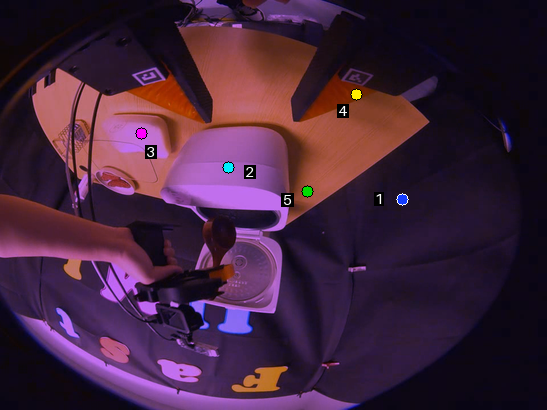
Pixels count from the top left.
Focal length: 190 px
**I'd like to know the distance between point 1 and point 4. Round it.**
81 cm.

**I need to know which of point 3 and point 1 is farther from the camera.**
Point 1.

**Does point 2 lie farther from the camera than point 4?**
Yes.

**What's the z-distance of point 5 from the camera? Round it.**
57 cm.

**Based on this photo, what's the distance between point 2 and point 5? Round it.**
35 cm.

